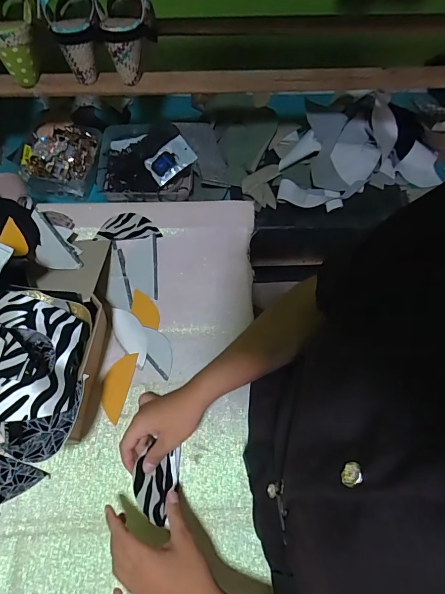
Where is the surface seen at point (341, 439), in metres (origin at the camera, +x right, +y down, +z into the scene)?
(0.076, 0.091, 0.248)

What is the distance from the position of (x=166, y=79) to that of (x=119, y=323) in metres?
0.417

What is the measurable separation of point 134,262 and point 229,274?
6.29 inches

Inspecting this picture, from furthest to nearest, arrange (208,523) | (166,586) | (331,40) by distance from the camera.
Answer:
(331,40)
(208,523)
(166,586)

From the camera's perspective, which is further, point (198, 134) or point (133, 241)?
point (198, 134)

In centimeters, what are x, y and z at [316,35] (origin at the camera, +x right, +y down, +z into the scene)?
(17.8, -50.4, 76.3)

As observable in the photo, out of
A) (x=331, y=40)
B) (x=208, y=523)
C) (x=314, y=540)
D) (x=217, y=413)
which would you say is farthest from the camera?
(x=331, y=40)

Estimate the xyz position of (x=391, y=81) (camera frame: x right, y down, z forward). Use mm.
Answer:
(277, -357, 661)

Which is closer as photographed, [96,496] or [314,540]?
[314,540]

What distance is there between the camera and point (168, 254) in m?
0.642

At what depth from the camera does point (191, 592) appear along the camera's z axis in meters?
0.364

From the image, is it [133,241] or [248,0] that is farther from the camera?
[248,0]

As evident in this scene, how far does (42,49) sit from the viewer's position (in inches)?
24.40

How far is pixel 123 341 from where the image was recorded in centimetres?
57.1

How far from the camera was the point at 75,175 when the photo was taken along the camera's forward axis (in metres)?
0.798

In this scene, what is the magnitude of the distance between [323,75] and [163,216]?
35.3cm

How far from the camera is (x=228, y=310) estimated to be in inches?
24.22

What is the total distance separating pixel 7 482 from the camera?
18.86 inches

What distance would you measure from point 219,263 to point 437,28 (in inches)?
24.03

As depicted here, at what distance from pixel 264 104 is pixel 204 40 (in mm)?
206

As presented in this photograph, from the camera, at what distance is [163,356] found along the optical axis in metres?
0.574

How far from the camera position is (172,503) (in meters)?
0.430

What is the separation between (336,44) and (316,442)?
0.837 m
